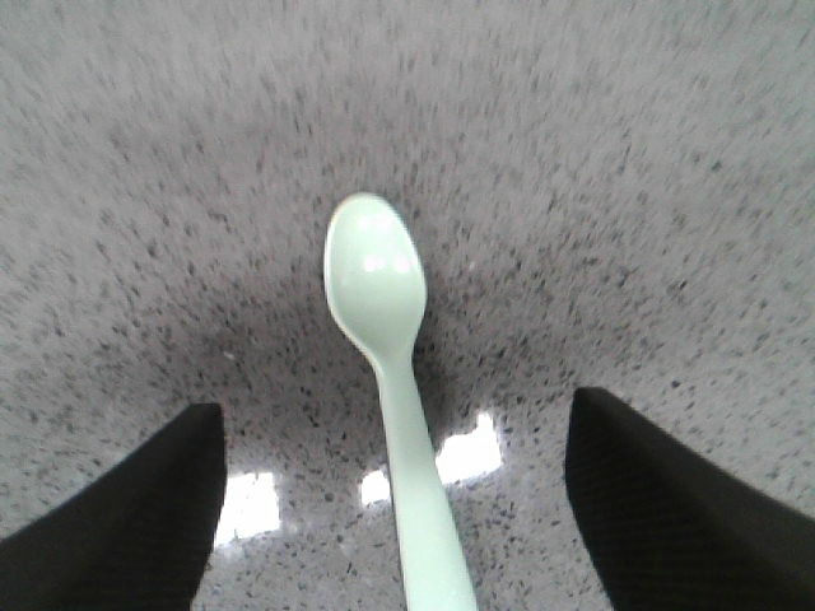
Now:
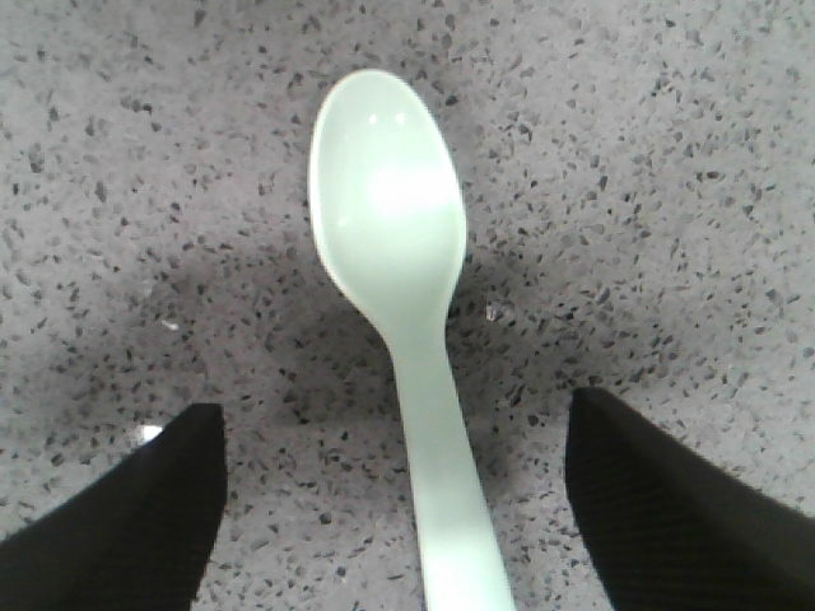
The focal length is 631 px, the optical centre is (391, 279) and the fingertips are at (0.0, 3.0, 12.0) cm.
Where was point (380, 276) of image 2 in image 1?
[369, 324]
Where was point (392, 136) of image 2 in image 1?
[377, 235]
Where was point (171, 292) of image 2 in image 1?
[230, 333]
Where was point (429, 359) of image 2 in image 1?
[403, 382]
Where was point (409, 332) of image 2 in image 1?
[388, 362]
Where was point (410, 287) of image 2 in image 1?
[389, 330]
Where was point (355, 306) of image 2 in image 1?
[353, 344]
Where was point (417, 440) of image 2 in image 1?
[395, 442]
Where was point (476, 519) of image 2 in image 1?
[437, 498]
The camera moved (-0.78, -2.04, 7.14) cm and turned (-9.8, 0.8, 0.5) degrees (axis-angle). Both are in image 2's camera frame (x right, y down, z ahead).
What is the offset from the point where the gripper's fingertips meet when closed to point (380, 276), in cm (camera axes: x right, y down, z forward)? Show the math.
Match in image 1: (369, 324)
Lens distortion: small
Without the rotation = (369, 324) rotated by (9.8, -0.8, -0.5) degrees = (360, 216)
Parallax in y = 216 - 276 = -60 px
Pixels from centre = 216 - 279 = -63 px
Depth = (focal length * move down - pixels from centre * move ahead) / parallax = (631 * (-2.04) - (-63) * 7.14) / (-60) = (-1287.24 - (-449.82)) / (-60) = -837.42 / (-60) = 14.0 cm
Right of the camera = (x - centre x) * depth / focal length = (380 - 391) * 14.0 / 631 = -0.2 cm
Down from the camera = (y - centre y) * depth / focal length = (276 - 279) * 14.0 / 631 = -0.1 cm
Offset = (right, down, depth) - fingertips = (-0.2, -0.1, 14.0) - (0.0, 3.0, 12.0) = (-0.2, -3.1, 2.0) cm
Would closing now pinch that exact spot? no
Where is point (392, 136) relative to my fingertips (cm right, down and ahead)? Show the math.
Match in image 1: (377, 235)
Lens distortion: small
Without the rotation = (377, 235) rotated by (9.8, -0.8, -0.5) degrees = (367, 124)
Parallax in x = 367 - 392 = -25 px
Pixels from centre = 367 - 391 = -24 px
Depth = (focal length * move right - pixels from centre * move ahead) / parallax = (631 * (-0.78) - (-24) * 7.14) / (-25) = (-492.18 - (-171.36)) / (-25) = -320.82 / (-25) = 12.8 cm
Right of the camera = (x - centre x) * depth / focal length = (392 - 391) * 12.8 / 631 = 0.0 cm
Down from the camera = (y - centre y) * depth / focal length = (136 - 279) * 12.8 / 631 = -2.9 cm
Offset = (right, down, depth) - fingertips = (0.0, -2.9, 12.8) - (0.0, 3.0, 12.0) = (0.0, -5.9, 0.8) cm
Would closing now pinch that exact spot? no
